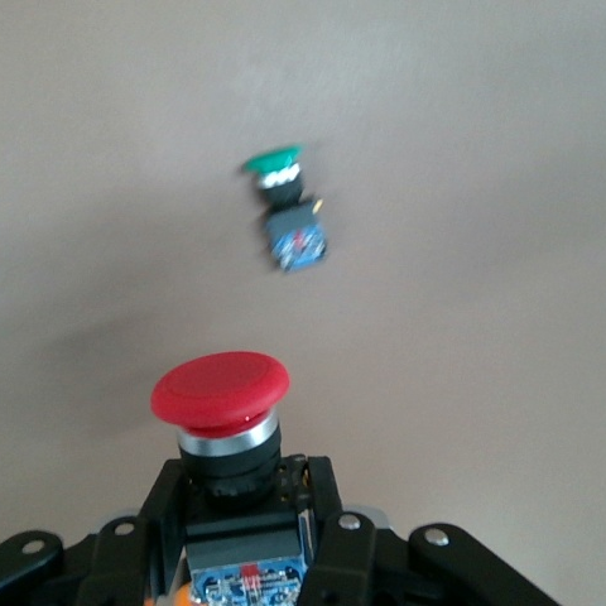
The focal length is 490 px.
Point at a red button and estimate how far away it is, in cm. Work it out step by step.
Position in the image: (219, 394)
Edges: (154, 411), (289, 378)
Apparent span = √((289 − 154)² + (411 − 378)²) = 139 px
Actual span ≈ 4.3 cm
Distance from the camera = focal length × actual span / apparent span = 490 × 4.3 / 139 = 15.2 cm
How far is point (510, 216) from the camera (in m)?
0.37
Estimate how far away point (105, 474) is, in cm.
39.2
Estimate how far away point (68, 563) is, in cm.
11.0
